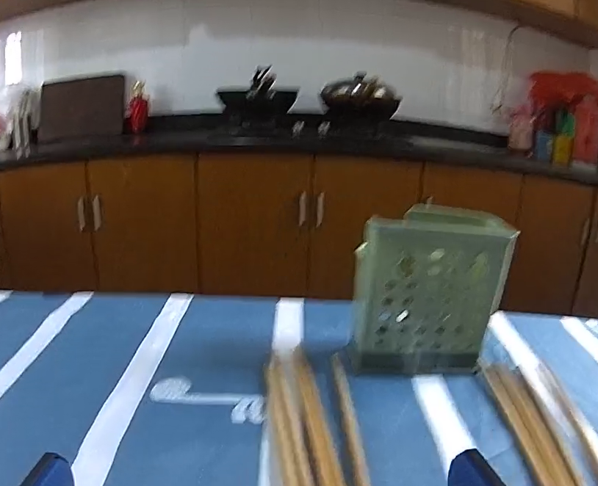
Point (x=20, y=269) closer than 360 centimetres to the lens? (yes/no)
Yes

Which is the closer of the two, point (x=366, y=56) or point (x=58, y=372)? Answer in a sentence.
Point (x=58, y=372) is the nearer one.

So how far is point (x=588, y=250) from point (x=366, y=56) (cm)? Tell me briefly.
127.6 centimetres or so.

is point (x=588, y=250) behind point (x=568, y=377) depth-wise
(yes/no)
Yes

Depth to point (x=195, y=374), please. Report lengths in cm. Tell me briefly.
Roughly 37.0 centimetres from the viewpoint.

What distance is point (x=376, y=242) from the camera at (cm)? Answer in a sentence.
That's 35.7 centimetres.

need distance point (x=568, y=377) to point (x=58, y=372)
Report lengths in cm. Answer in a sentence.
I'd say 50.5 centimetres.

